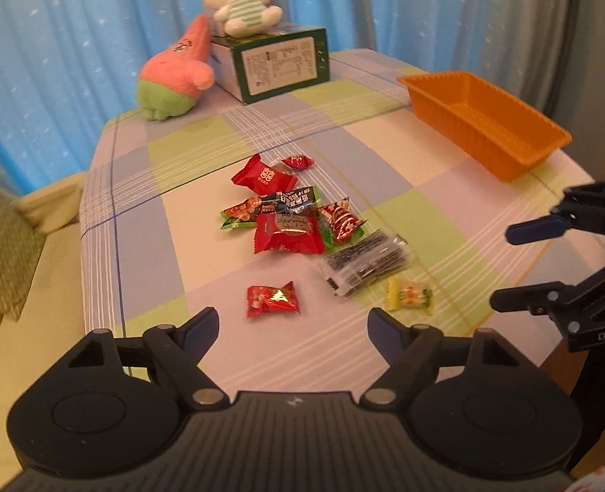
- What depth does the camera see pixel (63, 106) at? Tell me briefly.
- Close to 68 cm.
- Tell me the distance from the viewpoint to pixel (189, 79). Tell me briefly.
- Roughly 47 cm.
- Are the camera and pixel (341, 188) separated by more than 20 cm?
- Yep.
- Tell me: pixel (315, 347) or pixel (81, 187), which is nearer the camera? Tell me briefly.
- Pixel (315, 347), it seems.
